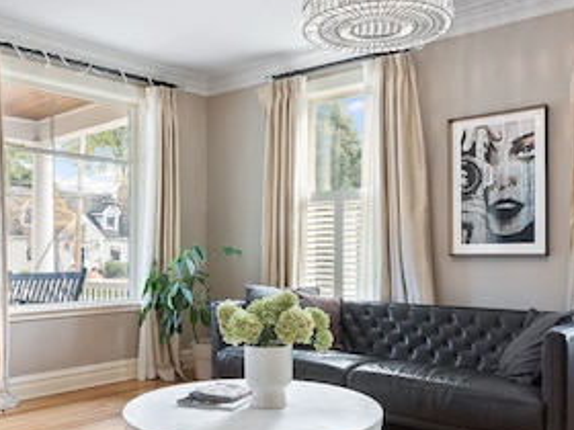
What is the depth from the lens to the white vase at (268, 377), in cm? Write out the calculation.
Opposite edges: (268, 346), (268, 409)
Physical size across the line of sight ≈ 28.9 cm
Size in the image = 409 - 346 = 63 px
Focal length ≈ 620 px
Distance from the camera = focal length × physical size / size in the image = 620 × 28.9 / 63 = 284.4 cm
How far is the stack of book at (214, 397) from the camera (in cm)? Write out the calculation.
Opposite edges: (178, 398), (250, 398)
Physical size across the line of sight ≈ 34.0 cm
Size in the image = 250 - 178 = 72 px
Distance from the camera = focal length × physical size / size in the image = 620 × 34.0 / 72 = 292.8 cm
